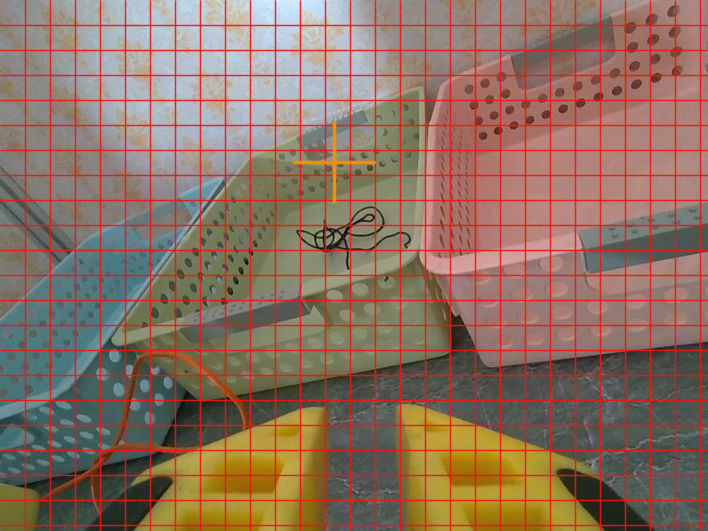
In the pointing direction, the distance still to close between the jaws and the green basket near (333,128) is 0.41 m.
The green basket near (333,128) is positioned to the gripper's left.
